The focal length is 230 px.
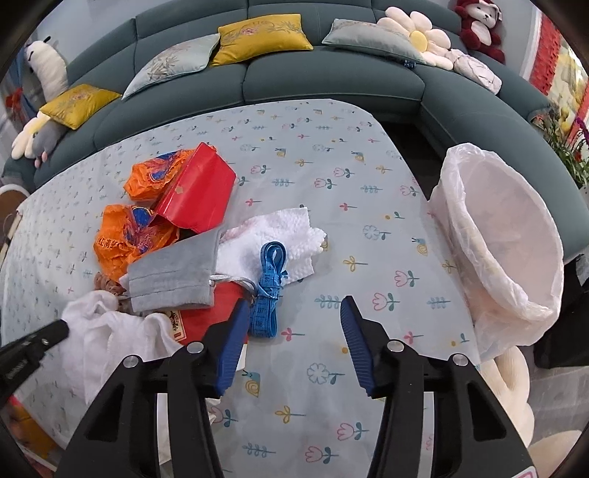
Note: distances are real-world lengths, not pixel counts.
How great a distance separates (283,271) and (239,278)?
1.44 inches

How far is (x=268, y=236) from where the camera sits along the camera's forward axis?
8.11 inches

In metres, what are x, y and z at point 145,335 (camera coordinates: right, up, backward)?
(-0.099, -0.058, -0.118)

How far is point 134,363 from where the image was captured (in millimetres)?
61

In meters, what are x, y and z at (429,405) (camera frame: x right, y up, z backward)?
(0.106, -0.126, -0.126)

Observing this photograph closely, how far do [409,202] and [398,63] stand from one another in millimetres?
925

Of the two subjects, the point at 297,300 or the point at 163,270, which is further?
the point at 297,300

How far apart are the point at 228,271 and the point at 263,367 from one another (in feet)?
0.249

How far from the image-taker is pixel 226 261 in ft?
0.515

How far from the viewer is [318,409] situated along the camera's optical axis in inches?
5.30

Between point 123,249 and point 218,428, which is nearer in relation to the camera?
point 218,428

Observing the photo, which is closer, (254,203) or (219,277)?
(219,277)

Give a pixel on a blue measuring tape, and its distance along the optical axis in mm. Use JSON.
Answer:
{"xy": [269, 283], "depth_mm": 164}

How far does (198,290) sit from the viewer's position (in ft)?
0.432

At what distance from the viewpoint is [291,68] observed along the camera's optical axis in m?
0.619

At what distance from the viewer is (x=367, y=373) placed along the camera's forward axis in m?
0.072

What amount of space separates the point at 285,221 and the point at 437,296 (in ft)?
0.520

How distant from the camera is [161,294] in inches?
5.12

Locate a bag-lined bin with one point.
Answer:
(508, 235)
